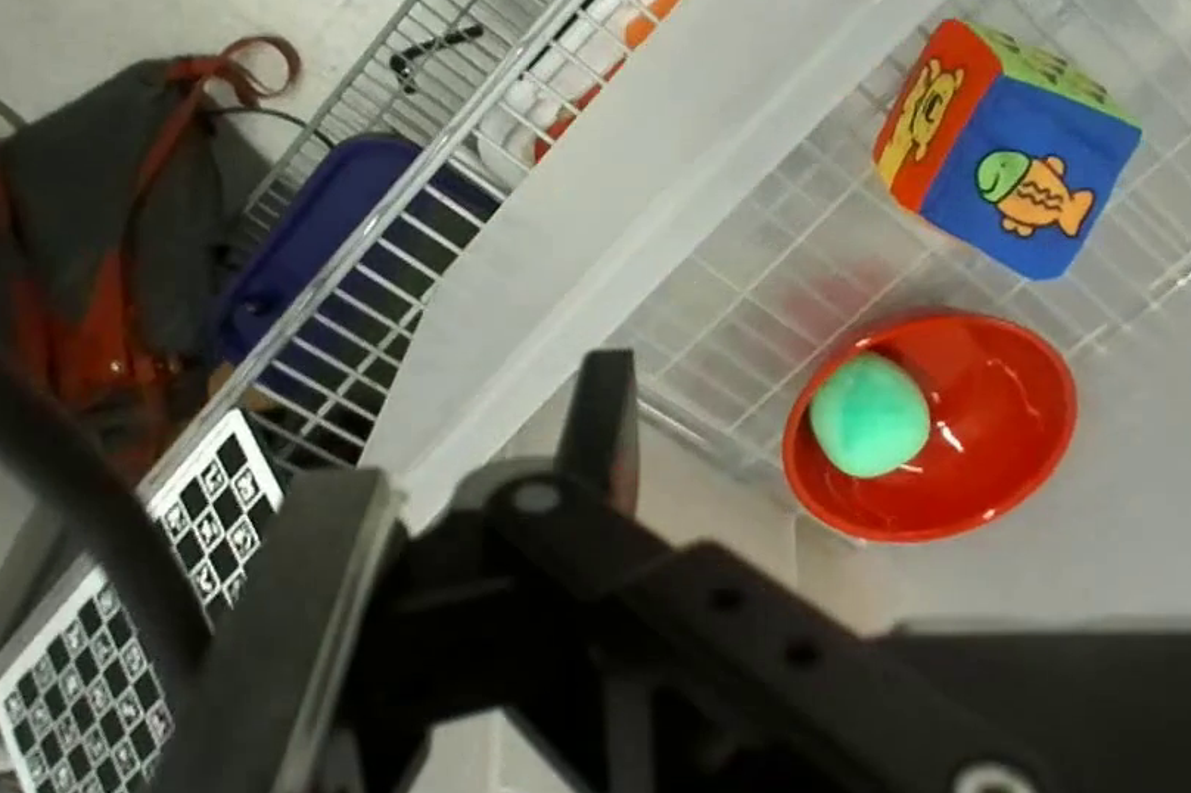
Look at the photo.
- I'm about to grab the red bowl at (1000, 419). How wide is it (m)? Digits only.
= 0.17
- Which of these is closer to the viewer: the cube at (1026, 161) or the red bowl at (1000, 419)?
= cube
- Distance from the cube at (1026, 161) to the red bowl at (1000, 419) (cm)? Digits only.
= 22
